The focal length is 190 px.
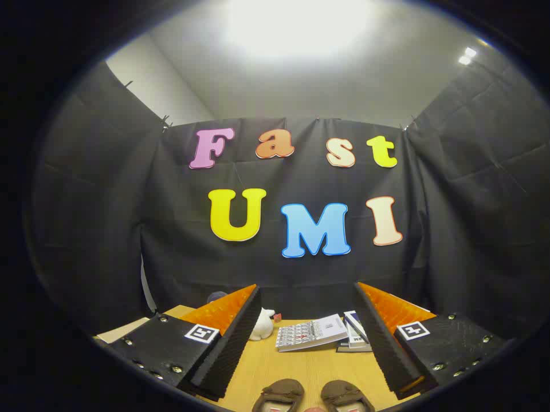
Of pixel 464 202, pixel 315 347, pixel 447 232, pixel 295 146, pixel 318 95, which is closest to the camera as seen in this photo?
pixel 315 347

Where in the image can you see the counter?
[307,366]

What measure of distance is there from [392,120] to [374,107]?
0.36 meters

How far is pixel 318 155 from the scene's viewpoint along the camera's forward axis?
1020 mm

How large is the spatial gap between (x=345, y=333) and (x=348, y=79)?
2.43 metres

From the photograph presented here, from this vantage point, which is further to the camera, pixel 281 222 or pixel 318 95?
pixel 318 95

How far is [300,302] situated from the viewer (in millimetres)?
813

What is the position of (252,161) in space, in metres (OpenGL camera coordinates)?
(-0.133, 0.296, -1.055)

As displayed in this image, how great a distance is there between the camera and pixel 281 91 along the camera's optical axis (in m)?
1.85

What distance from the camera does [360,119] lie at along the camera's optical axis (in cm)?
202.4

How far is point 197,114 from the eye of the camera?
197.1cm

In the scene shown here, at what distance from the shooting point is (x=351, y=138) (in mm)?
1036

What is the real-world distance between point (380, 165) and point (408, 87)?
1.67 meters

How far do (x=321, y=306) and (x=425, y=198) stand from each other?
879mm

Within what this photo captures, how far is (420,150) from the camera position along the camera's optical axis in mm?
845

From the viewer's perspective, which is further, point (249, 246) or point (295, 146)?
point (295, 146)

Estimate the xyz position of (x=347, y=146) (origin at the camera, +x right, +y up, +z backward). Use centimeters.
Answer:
(41.9, 41.9, -101.3)

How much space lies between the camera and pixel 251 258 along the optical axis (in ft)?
2.98
